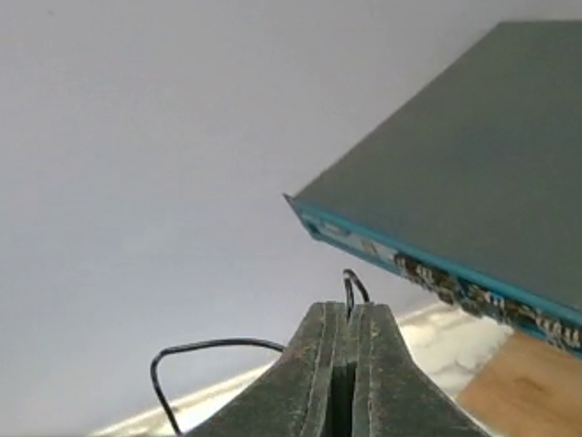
Which is farther from the spot the photo was taken from, the point at 421,266 or the point at 291,257?
the point at 291,257
What distance separates the point at 161,222 from the camera?
0.804 m
I want to know how far the point at 223,46 is from the camera.
0.692 m
How far does the point at 434,306 lie from the point of view of this shot?
0.847 m
Find the depth of the point at 522,365.
0.702 m
